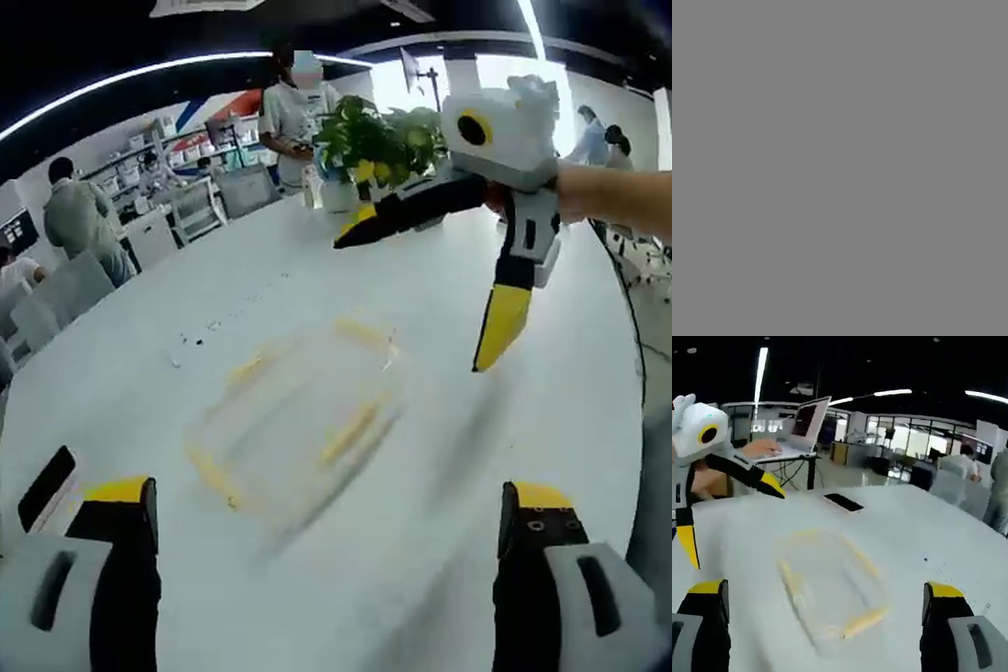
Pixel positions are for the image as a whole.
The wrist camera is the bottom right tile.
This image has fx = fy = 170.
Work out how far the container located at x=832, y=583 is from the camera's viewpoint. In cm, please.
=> Around 26.8 cm.
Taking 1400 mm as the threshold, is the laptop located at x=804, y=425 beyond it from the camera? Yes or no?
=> No.
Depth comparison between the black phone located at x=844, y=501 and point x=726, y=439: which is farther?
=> The black phone located at x=844, y=501 is the more distant one.
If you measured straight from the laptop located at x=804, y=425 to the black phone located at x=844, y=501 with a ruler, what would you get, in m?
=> They're about 0.428 m apart.
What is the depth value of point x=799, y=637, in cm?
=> Its depth is about 16.5 cm.
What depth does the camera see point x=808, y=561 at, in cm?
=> About 31.1 cm.
